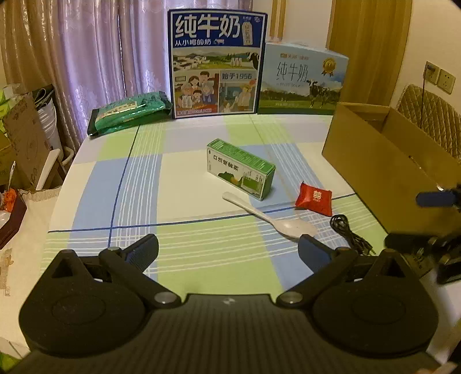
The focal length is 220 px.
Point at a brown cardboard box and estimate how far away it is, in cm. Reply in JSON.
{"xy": [389, 161], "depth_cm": 27.1}
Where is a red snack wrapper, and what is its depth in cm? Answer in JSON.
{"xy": [314, 199], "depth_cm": 32.7}
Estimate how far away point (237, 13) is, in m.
0.367
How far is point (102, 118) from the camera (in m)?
0.439
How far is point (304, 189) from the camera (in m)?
0.336
